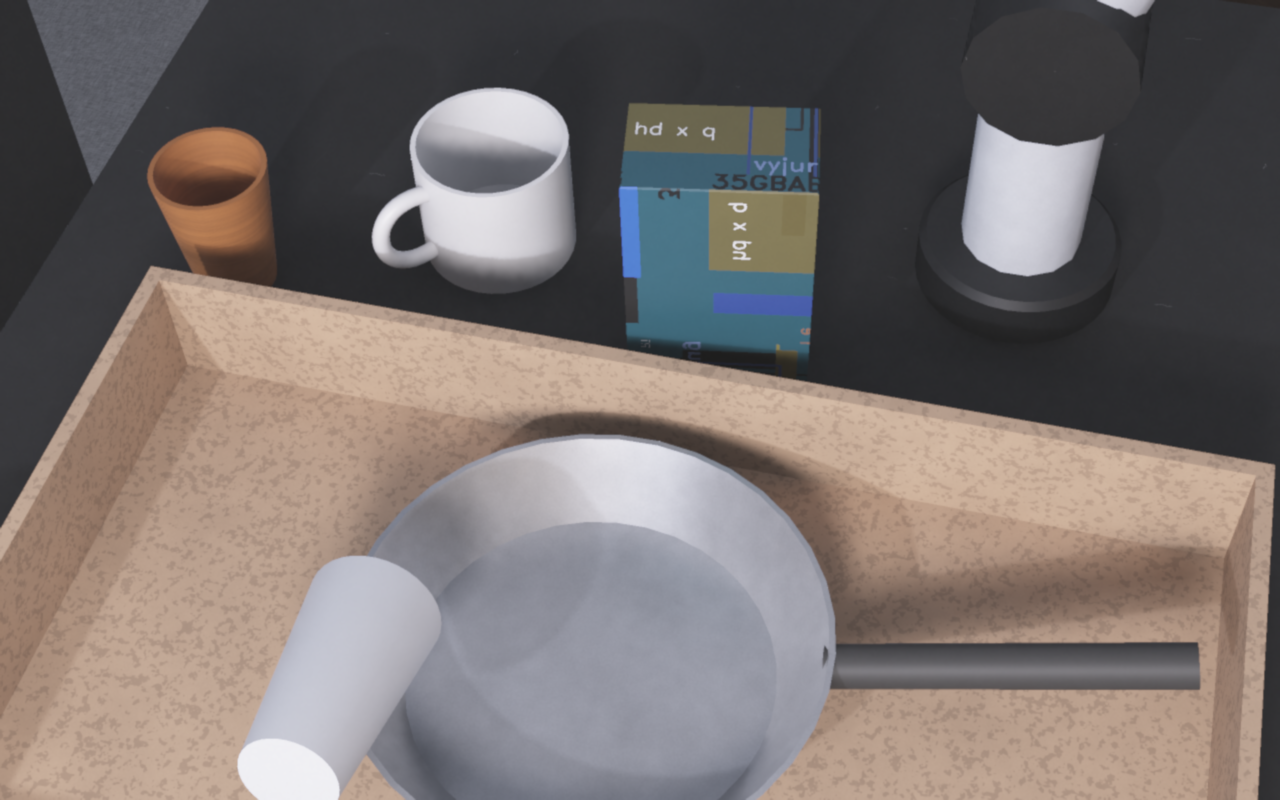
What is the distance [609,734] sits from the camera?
0.903m

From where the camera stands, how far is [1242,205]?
3.696 feet

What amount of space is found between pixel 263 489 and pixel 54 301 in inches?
8.03

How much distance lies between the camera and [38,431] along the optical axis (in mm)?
1042

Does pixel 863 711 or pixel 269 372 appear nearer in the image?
pixel 863 711

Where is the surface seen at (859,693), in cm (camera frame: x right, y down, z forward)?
(10.9, 14.6, 91.8)

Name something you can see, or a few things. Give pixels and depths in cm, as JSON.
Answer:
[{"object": "pan", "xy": [651, 633], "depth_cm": 93.8}, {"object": "cup", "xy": [338, 678], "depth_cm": 80.0}]

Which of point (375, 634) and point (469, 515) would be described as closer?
point (375, 634)

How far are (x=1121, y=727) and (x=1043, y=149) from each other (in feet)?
0.987

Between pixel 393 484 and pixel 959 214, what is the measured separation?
36.3cm

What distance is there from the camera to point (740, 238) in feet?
3.025

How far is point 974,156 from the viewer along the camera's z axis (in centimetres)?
102.4

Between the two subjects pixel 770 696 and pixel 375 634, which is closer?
pixel 375 634

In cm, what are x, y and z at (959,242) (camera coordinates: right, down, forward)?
(18.4, -9.1, 106.6)

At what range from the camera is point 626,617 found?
0.945 m

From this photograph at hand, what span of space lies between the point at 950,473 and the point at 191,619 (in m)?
0.401

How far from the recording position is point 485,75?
122.1cm

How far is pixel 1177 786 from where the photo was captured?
0.881 m
